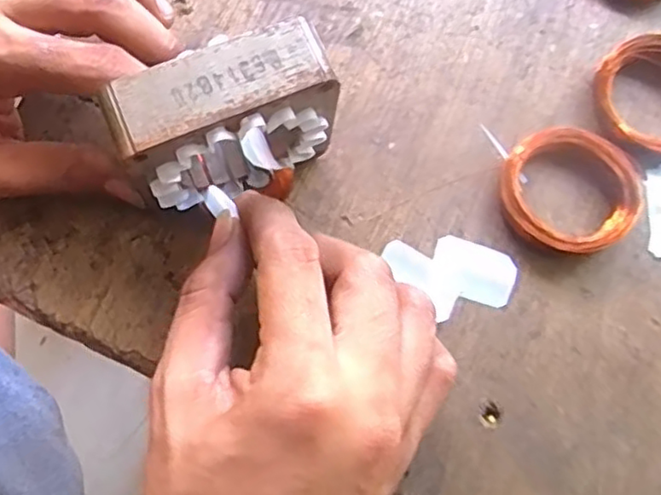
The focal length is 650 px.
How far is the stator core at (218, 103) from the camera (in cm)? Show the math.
Edge pixels: (120, 155), (334, 71)
Real size ≈ 8.2 cm
Size in pixels = √((334 − 120)² + (155 − 71)²) = 230 px
Distance = focal length × real size ÷ size in pixels = 650 × 8.2 ÷ 230 = 23.2 cm
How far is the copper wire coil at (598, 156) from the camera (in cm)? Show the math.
Edge pixels: (499, 190), (643, 190)
Real size ≈ 5.8 cm
Size in pixels = 643 − 499 = 144 px
Distance = focal length × real size ÷ size in pixels = 650 × 5.8 ÷ 144 = 26.2 cm
